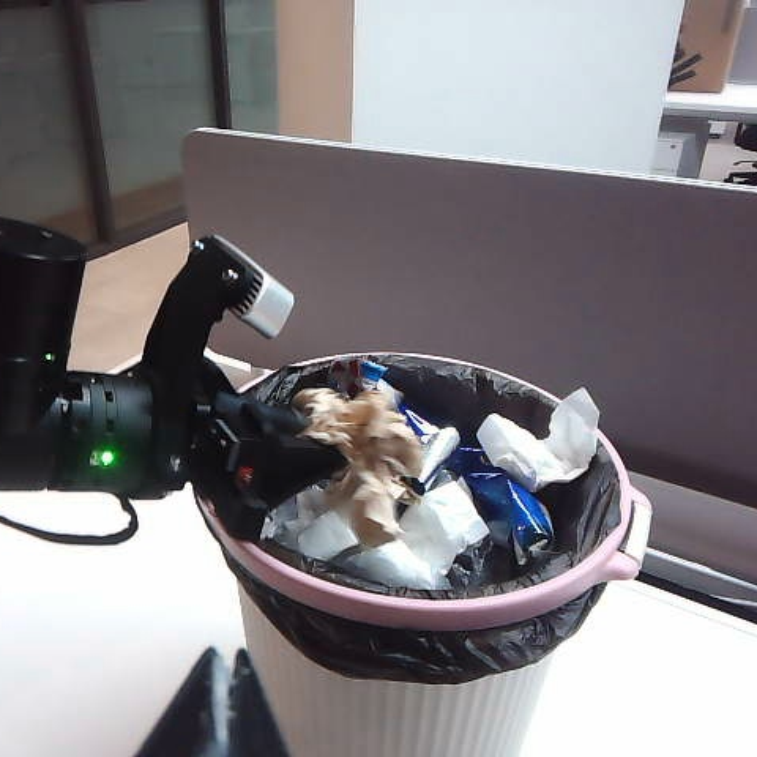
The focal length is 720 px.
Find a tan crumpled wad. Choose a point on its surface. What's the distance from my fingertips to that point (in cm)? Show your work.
Where the fingertips would meet: at (221, 655), depth: about 9.6 cm
Tan crumpled wad: at (365, 451), depth: about 41.5 cm
Forward = object depth - fingertip depth = 41.5 - 9.6 = 31.9 cm
Right of the fingertips: about 5.3 cm
Down from the fingertips: about 0.7 cm
Distance = sqrt(forward^2 + right^2 + down^2) = sqrt(31.9^2 + 5.3^2 + 0.7^2) = 32.3 cm
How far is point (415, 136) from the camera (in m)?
2.147
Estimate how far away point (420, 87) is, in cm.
208.0
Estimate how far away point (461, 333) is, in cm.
81.7
